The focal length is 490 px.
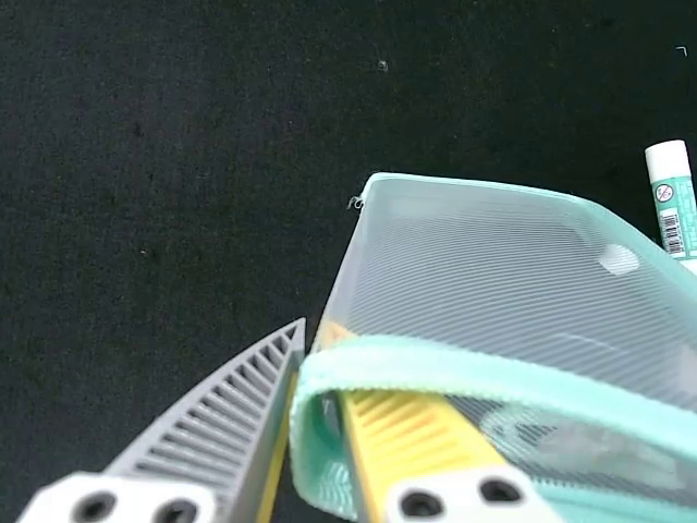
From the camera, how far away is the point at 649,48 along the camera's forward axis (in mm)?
289

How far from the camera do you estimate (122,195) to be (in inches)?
10.76

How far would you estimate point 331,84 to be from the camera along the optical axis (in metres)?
0.28

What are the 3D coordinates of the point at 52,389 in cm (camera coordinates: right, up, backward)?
(-15.2, -7.2, -26.6)

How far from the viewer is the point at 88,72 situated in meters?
0.28

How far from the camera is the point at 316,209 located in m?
0.28

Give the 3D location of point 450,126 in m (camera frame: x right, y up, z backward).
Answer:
(0.065, 0.073, -0.283)

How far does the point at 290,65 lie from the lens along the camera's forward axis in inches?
11.08

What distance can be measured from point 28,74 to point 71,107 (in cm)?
3.1

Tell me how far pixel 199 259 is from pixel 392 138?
127 millimetres

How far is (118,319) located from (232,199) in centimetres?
8.9

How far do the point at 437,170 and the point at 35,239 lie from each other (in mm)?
224

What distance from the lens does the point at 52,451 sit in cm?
26.4

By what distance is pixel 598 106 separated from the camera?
0.29 metres

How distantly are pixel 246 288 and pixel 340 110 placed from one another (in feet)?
0.37

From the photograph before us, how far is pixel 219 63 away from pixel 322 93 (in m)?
0.06

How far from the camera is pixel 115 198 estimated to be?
0.27 metres

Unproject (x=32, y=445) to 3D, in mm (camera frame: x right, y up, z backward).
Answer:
(-162, -101, -264)
